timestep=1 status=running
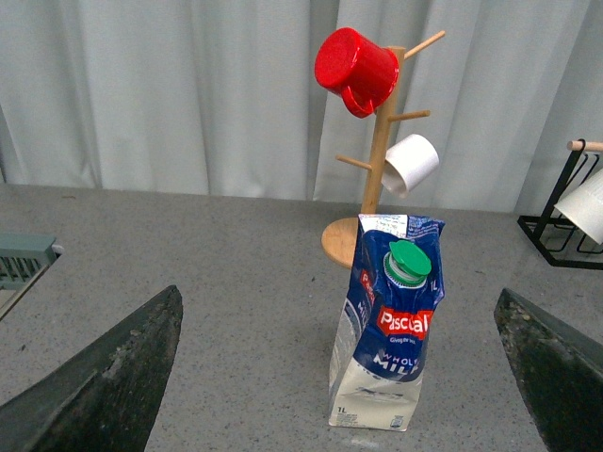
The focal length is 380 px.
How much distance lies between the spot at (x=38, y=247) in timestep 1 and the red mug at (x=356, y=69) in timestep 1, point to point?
around 510mm
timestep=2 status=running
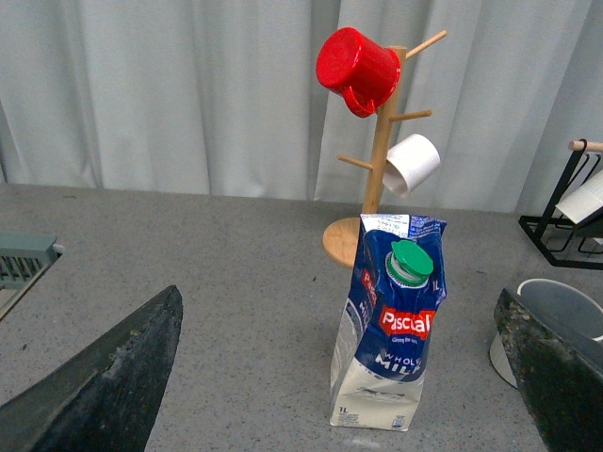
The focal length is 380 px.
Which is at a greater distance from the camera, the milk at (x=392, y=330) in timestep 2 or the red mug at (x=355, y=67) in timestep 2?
the red mug
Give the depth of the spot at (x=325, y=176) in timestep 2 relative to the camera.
around 681mm
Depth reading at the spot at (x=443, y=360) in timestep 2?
around 425mm
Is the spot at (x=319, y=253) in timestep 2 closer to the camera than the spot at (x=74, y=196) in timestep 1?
yes
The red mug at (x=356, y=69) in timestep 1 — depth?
around 388mm
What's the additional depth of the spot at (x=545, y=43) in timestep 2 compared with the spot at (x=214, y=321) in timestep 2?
around 104mm
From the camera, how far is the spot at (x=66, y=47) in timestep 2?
around 595mm
